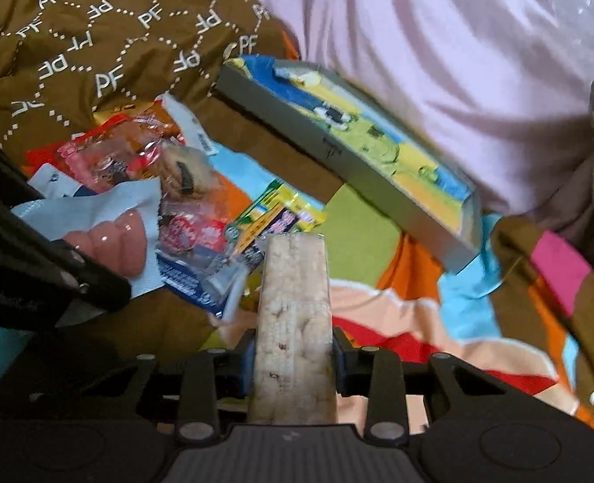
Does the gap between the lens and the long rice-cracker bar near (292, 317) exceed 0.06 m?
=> yes
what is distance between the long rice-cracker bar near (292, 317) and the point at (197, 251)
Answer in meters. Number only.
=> 0.097
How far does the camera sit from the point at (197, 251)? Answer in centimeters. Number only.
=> 20.6
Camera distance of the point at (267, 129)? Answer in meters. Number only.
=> 0.352
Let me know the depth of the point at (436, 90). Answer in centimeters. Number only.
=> 46.3
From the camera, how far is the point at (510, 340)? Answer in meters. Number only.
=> 0.245
